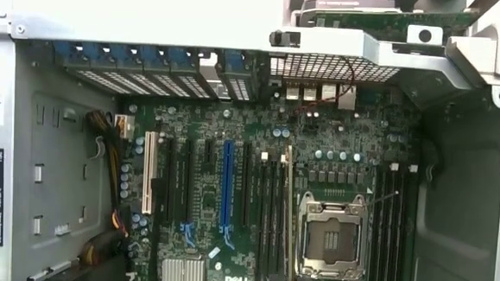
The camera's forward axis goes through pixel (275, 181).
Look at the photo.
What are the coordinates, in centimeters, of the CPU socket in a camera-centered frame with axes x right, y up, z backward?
[6.1, -4.9, -36.9]

